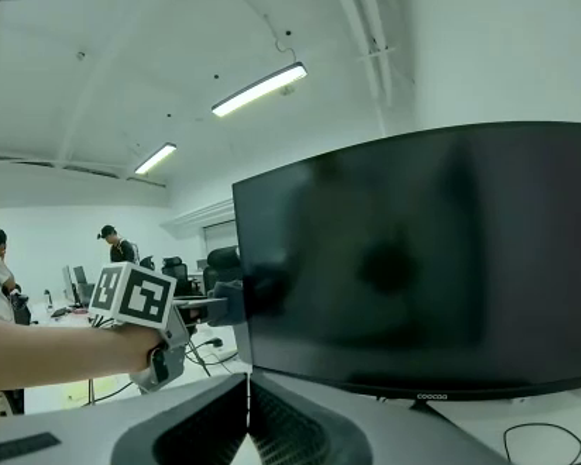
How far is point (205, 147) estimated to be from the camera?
150.92 inches

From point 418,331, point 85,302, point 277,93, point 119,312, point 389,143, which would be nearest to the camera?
point 119,312

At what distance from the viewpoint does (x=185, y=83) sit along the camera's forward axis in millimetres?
2367

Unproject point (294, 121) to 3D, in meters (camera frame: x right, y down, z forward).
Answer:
(0.091, -1.731, 3.256)

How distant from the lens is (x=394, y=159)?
0.271 metres

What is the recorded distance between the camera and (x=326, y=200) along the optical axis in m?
0.305

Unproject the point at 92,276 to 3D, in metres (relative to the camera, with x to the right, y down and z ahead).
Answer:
(-3.487, 0.675, 2.747)

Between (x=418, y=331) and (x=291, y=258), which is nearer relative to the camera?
(x=418, y=331)

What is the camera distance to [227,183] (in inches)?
151.43

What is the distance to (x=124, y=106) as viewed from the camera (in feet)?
7.557

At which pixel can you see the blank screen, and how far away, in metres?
(437, 257), 0.245 metres

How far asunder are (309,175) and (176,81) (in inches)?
121.07

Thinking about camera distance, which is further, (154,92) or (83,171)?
(83,171)

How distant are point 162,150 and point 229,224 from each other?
201.1 cm

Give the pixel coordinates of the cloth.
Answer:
[229,299]

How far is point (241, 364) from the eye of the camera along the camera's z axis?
0.536m

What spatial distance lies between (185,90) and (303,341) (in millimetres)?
3352

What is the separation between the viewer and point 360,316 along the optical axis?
27.8cm

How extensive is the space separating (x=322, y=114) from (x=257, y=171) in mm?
1350
